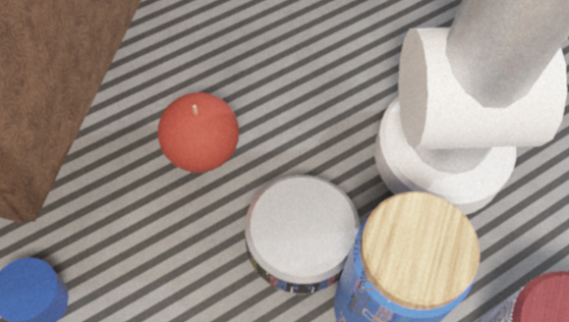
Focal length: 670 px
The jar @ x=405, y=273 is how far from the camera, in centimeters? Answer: Somewhere near 36.6 centimeters.
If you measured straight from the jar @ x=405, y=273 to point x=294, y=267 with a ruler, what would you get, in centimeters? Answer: approx 12.5 centimeters
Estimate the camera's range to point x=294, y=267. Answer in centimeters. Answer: About 47.5 centimeters from the camera.
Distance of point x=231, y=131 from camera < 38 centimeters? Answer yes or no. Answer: No.
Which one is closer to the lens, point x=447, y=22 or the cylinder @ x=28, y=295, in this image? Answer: The closer one is the cylinder @ x=28, y=295.
